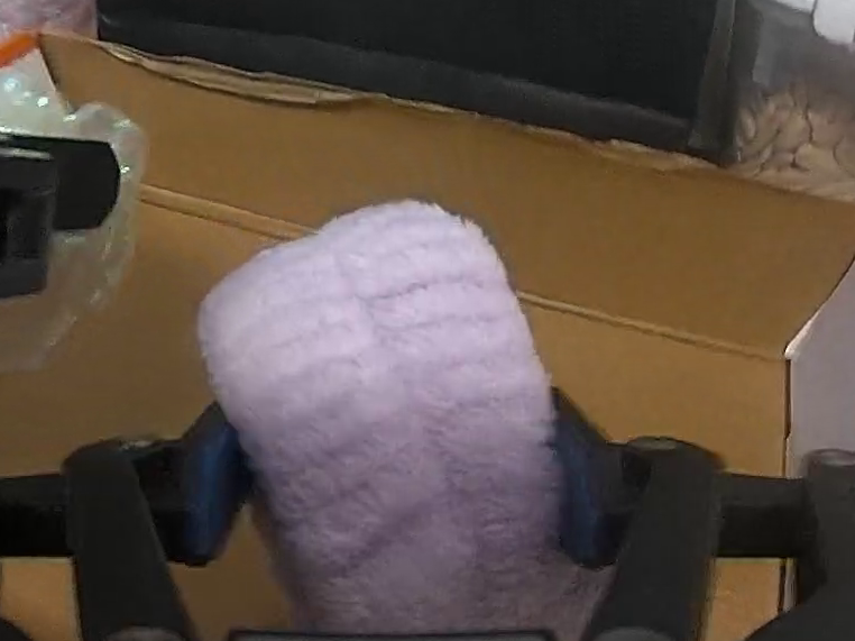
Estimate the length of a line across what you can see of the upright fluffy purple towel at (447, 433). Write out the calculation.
Actual size ≈ 4.4 cm
Endpoints: (266, 503), (551, 393)
Size in the image = √((551 − 266)² + (503 − 393)²) = 305 px
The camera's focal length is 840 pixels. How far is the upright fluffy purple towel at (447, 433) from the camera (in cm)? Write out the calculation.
Distance = focal length × actual size / size in the image = 840 × 4.4 / 305 = 12.1 cm
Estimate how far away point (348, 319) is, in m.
0.118
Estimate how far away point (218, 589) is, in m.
0.197
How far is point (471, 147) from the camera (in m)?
0.272
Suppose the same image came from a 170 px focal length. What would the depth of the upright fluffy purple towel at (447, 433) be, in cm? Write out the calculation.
Distance = focal length × actual size / size in the image = 170 × 4.4 / 305 = 2.5 cm
